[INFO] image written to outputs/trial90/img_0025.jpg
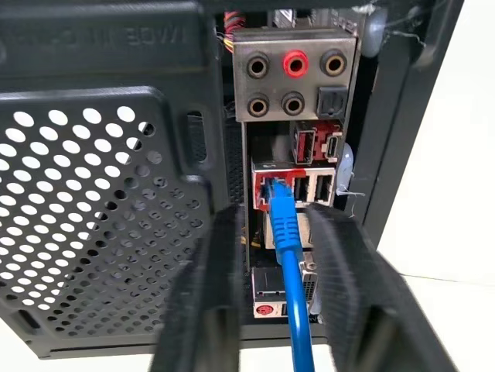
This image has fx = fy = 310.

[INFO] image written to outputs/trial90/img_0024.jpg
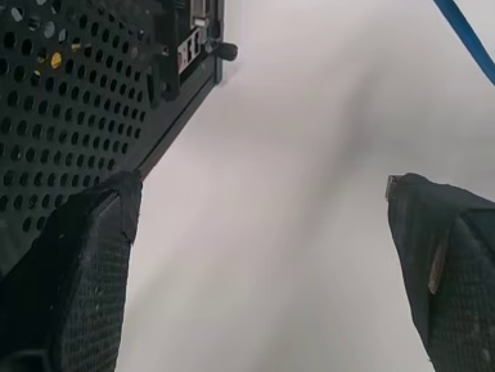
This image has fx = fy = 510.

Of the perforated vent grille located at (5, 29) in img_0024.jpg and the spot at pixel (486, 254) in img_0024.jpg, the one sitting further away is the perforated vent grille located at (5, 29) in img_0024.jpg.
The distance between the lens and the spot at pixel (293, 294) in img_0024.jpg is 200 millimetres.
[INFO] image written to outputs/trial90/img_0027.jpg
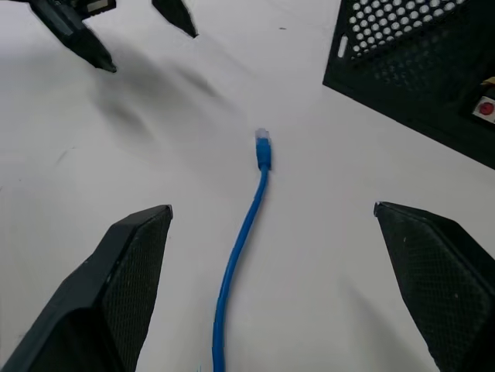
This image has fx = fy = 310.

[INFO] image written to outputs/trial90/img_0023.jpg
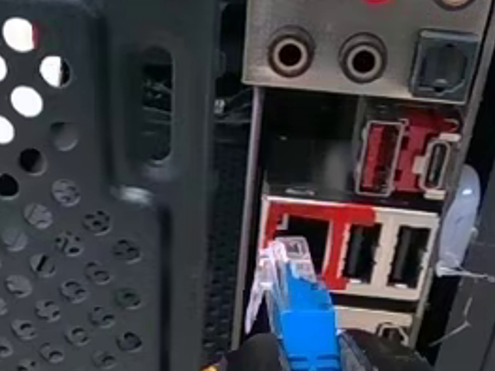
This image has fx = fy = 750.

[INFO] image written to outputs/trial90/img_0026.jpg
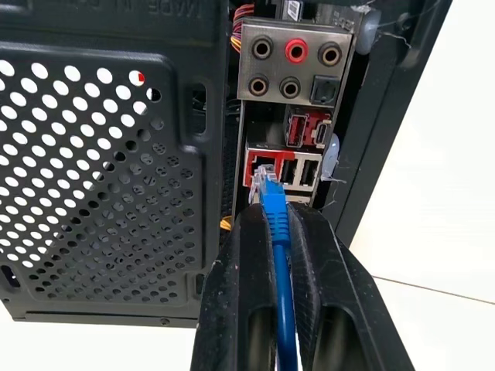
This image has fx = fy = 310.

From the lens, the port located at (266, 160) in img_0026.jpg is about 130 millimetres away.
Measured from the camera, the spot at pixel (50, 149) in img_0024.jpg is 161 millimetres away.
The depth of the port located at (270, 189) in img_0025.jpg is 118 millimetres.
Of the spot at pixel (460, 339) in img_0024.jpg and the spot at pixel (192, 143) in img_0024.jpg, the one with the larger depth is the spot at pixel (192, 143) in img_0024.jpg.
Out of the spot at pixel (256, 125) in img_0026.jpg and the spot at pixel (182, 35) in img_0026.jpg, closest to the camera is the spot at pixel (182, 35) in img_0026.jpg.
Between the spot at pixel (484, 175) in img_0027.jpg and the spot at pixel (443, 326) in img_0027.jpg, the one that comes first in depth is the spot at pixel (443, 326) in img_0027.jpg.
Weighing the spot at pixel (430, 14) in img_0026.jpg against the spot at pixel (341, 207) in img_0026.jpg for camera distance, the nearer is the spot at pixel (430, 14) in img_0026.jpg.
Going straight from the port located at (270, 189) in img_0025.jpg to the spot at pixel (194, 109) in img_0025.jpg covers 41 millimetres.
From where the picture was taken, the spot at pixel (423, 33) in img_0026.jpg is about 99 millimetres away.
